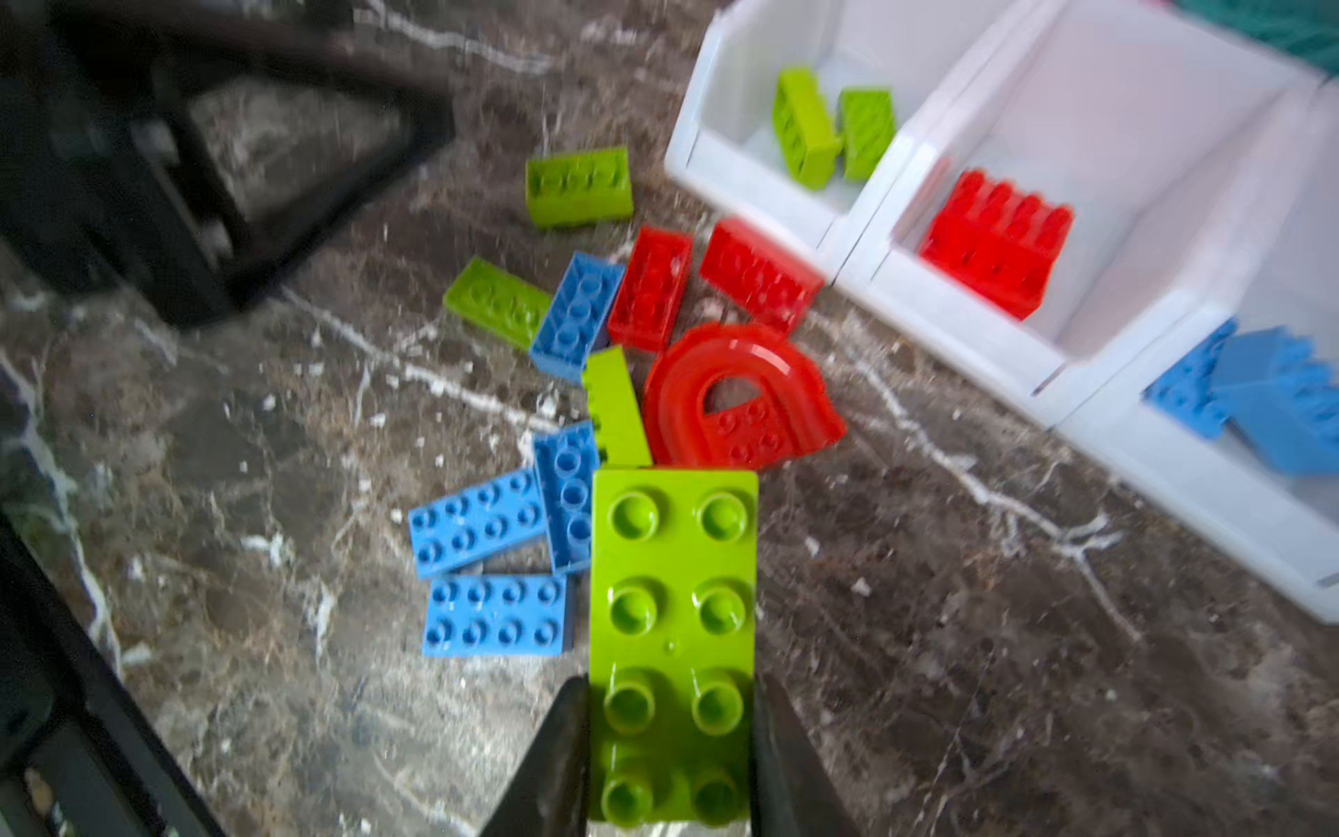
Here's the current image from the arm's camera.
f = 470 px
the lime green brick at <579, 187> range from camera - 29 cm
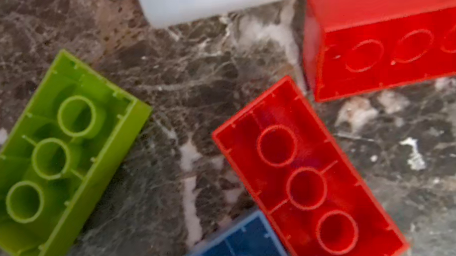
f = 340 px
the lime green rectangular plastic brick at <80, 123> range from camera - 12 cm
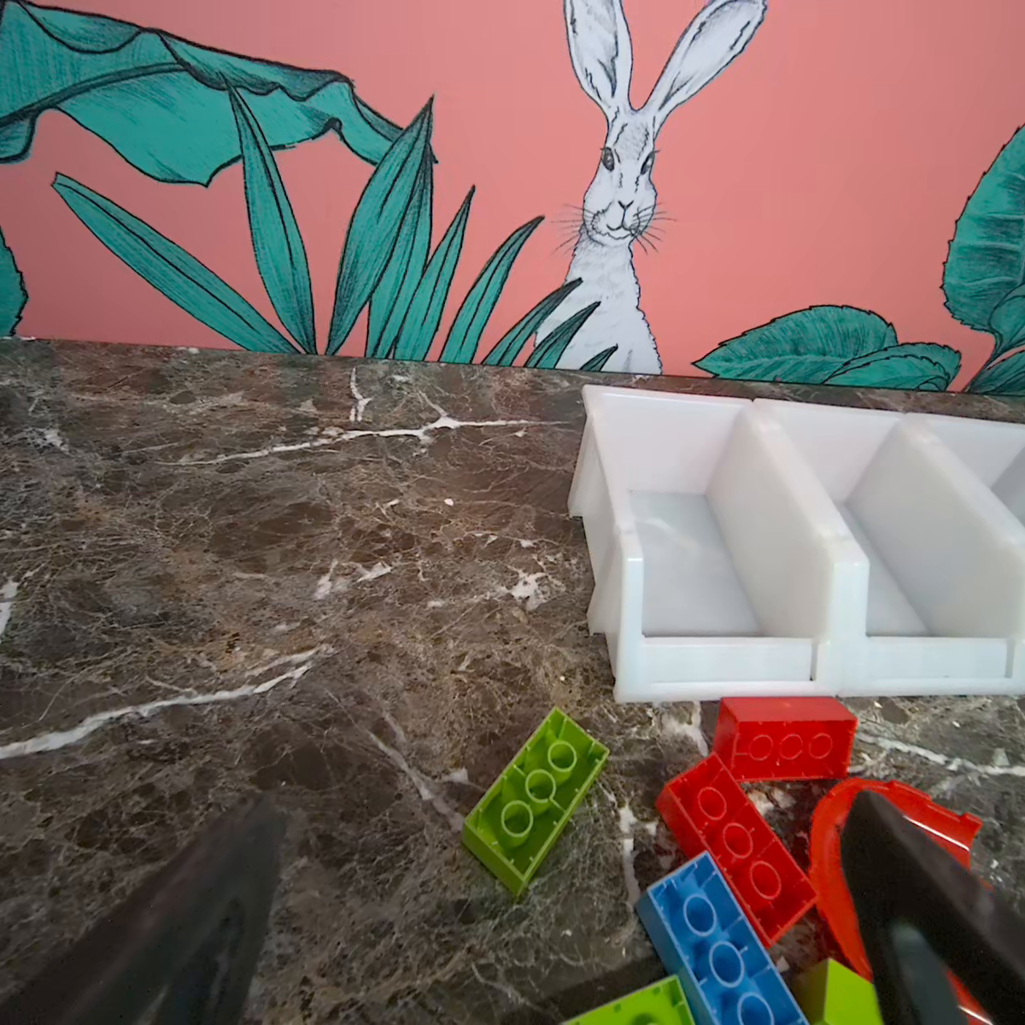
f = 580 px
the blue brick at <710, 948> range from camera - 22 cm
